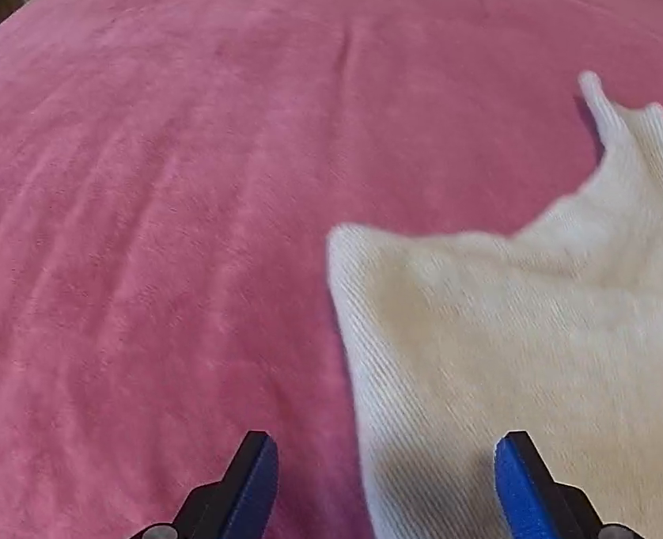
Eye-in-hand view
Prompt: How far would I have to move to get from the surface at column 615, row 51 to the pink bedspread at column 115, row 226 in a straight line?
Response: About 50.3 centimetres.

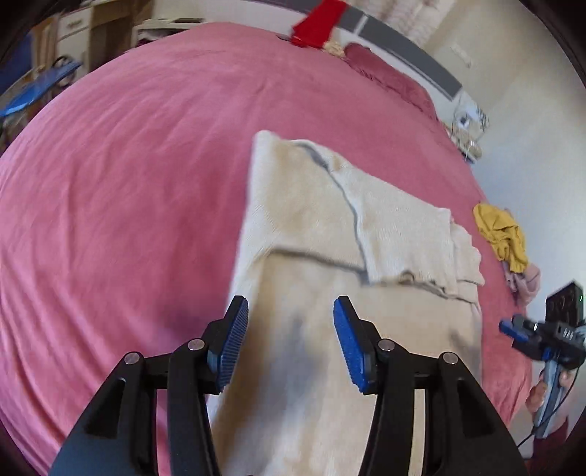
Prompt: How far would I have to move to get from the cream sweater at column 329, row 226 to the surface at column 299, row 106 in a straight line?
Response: About 29.4 centimetres.

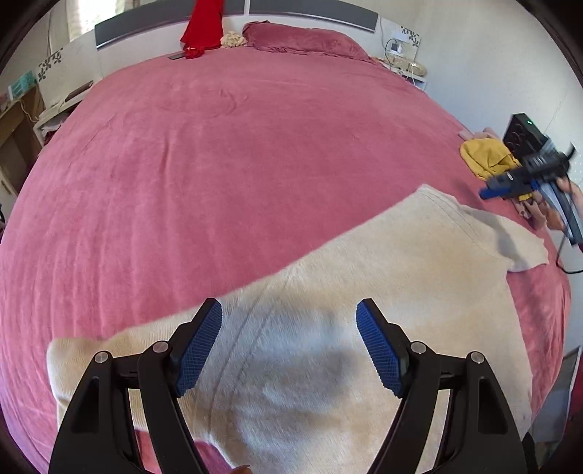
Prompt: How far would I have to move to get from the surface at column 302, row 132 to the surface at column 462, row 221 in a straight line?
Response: About 30.0 centimetres.

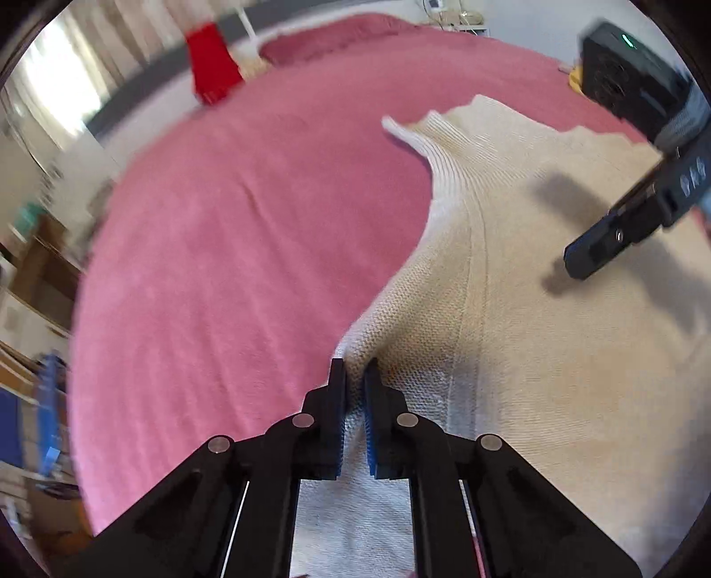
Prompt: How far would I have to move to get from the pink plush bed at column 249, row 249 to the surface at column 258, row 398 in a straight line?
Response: About 14.9 centimetres.

